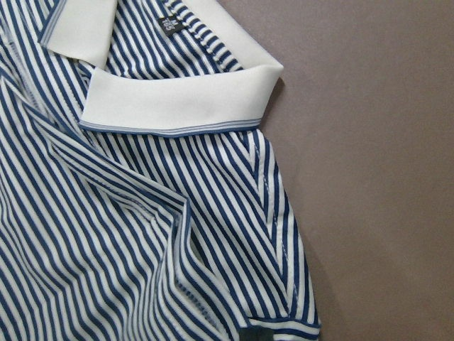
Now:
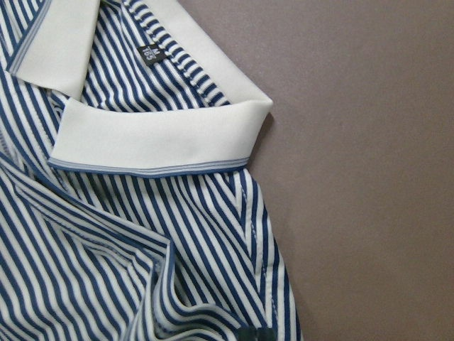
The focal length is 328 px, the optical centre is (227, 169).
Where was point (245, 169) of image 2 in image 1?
[257, 129]
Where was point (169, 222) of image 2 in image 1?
[188, 177]
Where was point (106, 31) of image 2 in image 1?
[127, 5]
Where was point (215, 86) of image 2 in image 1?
[229, 53]
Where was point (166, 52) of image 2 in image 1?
[184, 23]
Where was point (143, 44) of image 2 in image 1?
[162, 16]
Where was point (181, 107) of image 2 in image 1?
[198, 73]
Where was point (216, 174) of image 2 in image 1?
[231, 133]
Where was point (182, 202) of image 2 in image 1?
[200, 159]
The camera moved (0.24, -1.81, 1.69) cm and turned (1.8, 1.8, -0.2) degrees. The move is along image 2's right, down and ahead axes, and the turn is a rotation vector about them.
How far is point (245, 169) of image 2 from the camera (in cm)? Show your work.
In image 1: (257, 129)
Lens distortion: small
Without the rotation = (257, 129) rotated by (-1.8, -1.8, 0.2) degrees = (247, 140)
Shift in y = 140 − 169 = -29 px
Pixels from centre = 140 − 169 = -29 px
Depth = (focal length × move down − pixels from centre × move ahead) / shift = (328 × (-1.81) − (-29) × 1.69) / (-29) = (-593.68 − (-49.01)) / (-29) = -544.67 / (-29) = 18.8 cm
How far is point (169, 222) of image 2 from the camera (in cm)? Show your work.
In image 1: (188, 177)
Lens distortion: small
Without the rotation = (188, 177) rotated by (-1.8, -1.8, 0.2) degrees = (177, 187)
Shift in y = 187 − 222 = -35 px
Pixels from centre = 187 − 169 = 18 px
Depth = (focal length × move down − pixels from centre × move ahead) / shift = (328 × (-1.81) − 18 × 1.69) / (-35) = (-593.68 − 30.42) / (-35) = -624.1 / (-35) = 17.8 cm
